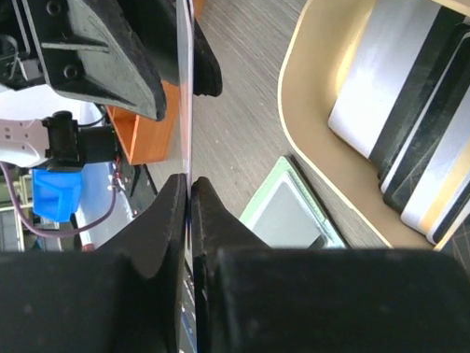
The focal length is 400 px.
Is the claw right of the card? Nope.
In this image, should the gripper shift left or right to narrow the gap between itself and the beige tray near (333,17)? Right.
